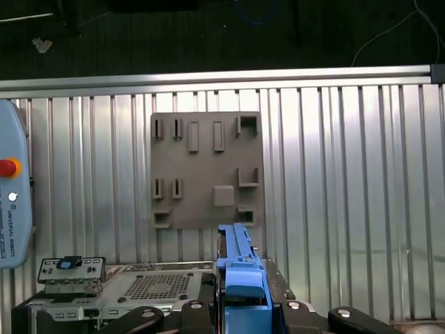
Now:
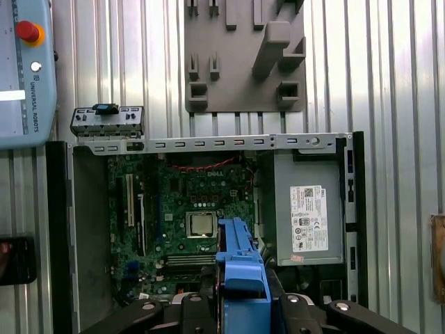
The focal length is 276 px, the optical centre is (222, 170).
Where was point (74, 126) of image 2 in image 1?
[41, 279]
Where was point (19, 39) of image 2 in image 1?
out of view
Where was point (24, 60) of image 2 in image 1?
[2, 191]
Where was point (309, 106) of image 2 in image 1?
[268, 221]
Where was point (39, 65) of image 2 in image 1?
[16, 195]
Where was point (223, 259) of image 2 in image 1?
on the gripper
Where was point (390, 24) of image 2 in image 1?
[343, 143]
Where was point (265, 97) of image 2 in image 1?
[226, 217]
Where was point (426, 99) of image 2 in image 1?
[377, 212]
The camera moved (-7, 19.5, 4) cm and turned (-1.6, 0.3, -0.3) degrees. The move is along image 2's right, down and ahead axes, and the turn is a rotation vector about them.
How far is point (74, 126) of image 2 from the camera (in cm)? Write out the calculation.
In image 1: (41, 279)
Lens distortion: small
With the camera's turn undone = (41, 279) rotated by (1.6, -0.3, 0.3) degrees = (40, 270)
Shift in y = 270 - 126 = 144 px
Pixels from centre = 270 - 170 = 100 px
Depth = (focal length * move down - pixels from centre * move ahead) / shift = (276 * 19.5 - 100 * 4) / 144 = (5382 - 400) / 144 = 4982 / 144 = 34.6 cm
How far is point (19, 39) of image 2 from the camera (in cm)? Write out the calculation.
In image 1: out of view, so can't triangulate
Depth ≈ 43.0 cm
